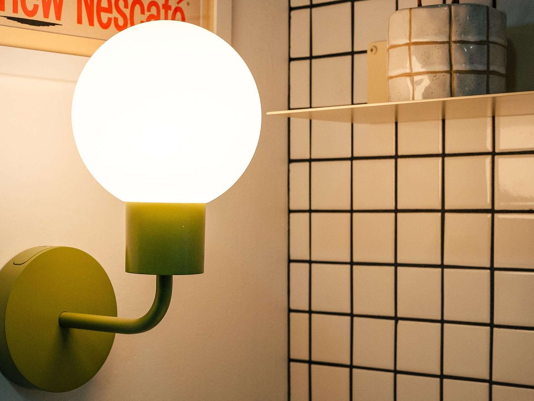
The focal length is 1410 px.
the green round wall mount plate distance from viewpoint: 1067 mm.
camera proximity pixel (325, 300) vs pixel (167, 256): Pixel (167, 256).
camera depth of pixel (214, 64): 981 mm.
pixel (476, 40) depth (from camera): 1060 mm.
